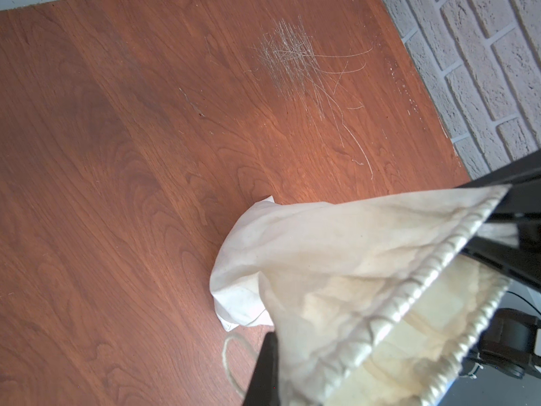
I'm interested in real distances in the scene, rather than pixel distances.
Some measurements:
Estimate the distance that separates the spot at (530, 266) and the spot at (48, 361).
About 43.6 cm.
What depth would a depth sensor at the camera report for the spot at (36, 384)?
About 26.7 cm.
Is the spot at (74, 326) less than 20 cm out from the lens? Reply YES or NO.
NO.
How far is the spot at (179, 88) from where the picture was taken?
About 36.2 cm.
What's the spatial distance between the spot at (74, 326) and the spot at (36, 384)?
About 6.3 cm.
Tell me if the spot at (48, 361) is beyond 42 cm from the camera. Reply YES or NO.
NO.
